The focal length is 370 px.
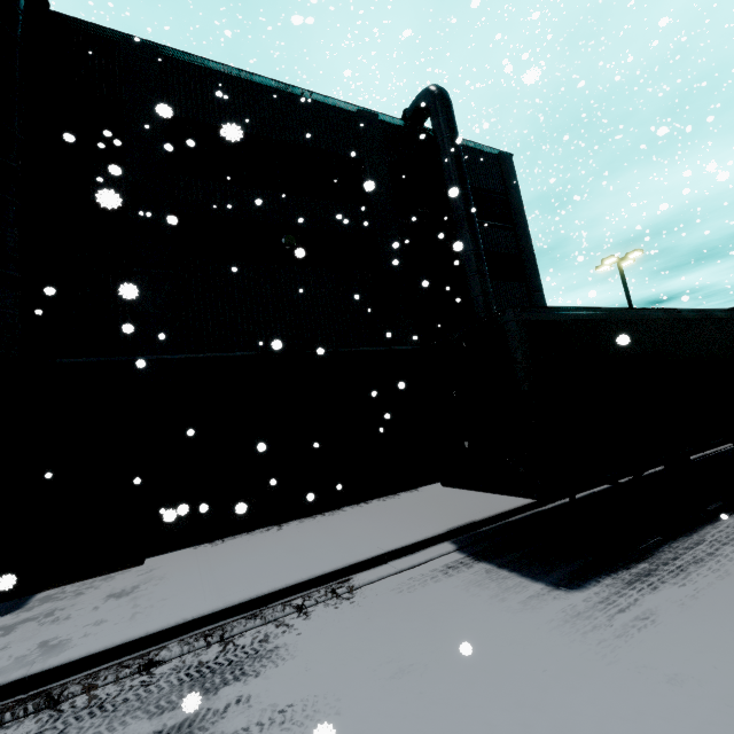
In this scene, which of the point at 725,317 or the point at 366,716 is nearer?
the point at 366,716

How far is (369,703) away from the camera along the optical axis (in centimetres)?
347

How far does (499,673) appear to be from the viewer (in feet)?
11.9

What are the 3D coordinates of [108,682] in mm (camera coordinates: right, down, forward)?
(-3102, 3790, 4402)

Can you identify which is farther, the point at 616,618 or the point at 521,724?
the point at 616,618

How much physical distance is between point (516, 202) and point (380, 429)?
1383 centimetres

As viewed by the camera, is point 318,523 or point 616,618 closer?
point 616,618

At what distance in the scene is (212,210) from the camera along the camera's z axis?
37.4 ft

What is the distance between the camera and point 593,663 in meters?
3.57

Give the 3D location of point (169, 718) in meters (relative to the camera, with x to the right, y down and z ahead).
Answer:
(-1.98, 3.52, 3.68)

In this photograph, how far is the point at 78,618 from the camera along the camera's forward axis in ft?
19.0

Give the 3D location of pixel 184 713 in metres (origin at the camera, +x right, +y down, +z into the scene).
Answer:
(-1.85, 3.52, 3.72)

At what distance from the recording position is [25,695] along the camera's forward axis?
4.33 metres

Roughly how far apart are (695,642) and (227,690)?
4824 mm

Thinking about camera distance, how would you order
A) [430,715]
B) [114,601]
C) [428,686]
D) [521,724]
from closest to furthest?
[521,724]
[430,715]
[428,686]
[114,601]

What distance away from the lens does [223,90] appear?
1244cm

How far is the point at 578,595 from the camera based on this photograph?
189 inches

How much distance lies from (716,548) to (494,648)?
4.19 metres

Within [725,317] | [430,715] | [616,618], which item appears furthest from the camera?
[725,317]

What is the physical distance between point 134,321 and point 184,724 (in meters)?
8.82

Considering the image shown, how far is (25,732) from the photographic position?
3803 mm

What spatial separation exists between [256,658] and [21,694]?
109 inches

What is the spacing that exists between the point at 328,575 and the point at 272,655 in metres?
1.79
